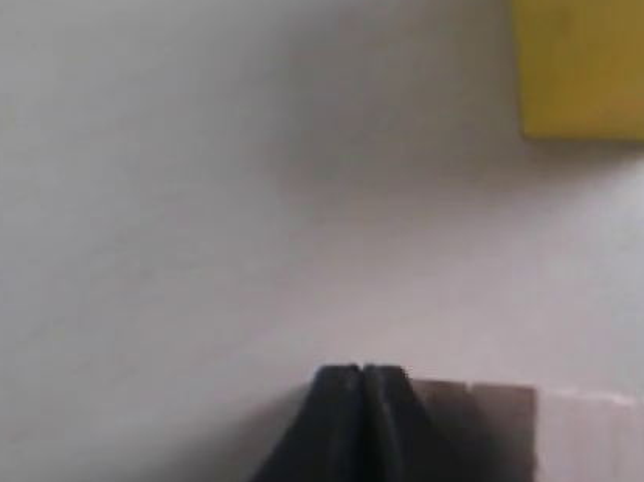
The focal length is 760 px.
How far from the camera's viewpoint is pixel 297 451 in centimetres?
9.0

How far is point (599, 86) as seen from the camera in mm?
163

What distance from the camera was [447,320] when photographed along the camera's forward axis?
0.583 ft

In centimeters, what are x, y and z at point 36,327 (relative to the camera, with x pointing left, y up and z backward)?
(5.4, -1.6, -14.8)

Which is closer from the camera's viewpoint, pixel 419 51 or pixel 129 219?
pixel 129 219

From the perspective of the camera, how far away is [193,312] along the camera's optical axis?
0.520ft

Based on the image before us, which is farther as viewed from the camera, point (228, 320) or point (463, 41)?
point (463, 41)

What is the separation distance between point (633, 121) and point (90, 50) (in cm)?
12.6

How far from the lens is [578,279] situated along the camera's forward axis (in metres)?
0.192

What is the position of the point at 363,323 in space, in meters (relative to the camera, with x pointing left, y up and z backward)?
(-0.009, -0.018, -0.170)

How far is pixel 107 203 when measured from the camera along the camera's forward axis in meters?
0.156

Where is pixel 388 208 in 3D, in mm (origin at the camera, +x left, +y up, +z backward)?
(-16, 8, -177)

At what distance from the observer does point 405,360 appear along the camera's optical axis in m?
0.173

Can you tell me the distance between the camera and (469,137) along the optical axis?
0.616ft

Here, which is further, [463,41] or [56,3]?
[463,41]

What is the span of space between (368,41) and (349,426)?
11.3 centimetres

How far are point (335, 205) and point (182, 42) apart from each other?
0.049m

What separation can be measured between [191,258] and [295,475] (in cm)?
8.2

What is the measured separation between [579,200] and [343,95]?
0.227 ft

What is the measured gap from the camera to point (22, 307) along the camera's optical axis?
148mm

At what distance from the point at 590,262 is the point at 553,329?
21mm
